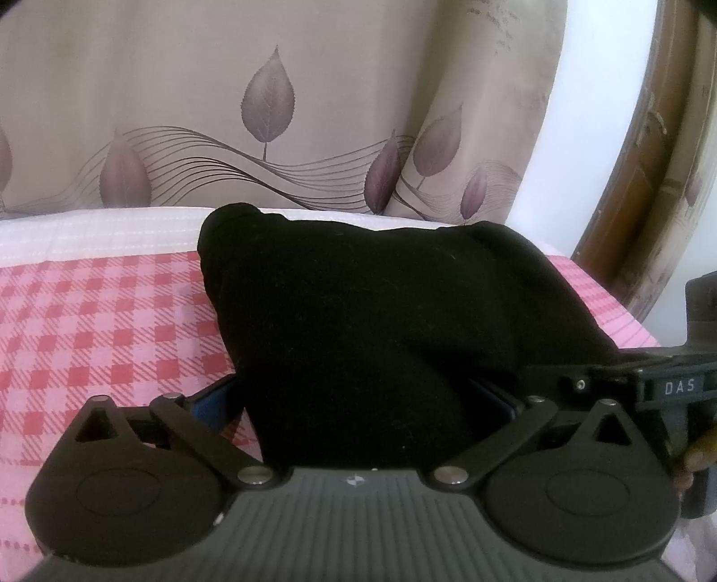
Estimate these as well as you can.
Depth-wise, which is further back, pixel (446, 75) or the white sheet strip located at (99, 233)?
Pixel (446, 75)
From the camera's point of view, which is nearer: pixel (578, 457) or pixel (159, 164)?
Pixel (578, 457)
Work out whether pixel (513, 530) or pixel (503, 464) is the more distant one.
Pixel (503, 464)
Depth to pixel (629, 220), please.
81.8 cm
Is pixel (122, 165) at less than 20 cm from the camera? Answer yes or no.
No
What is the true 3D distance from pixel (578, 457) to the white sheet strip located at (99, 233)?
32.0 cm
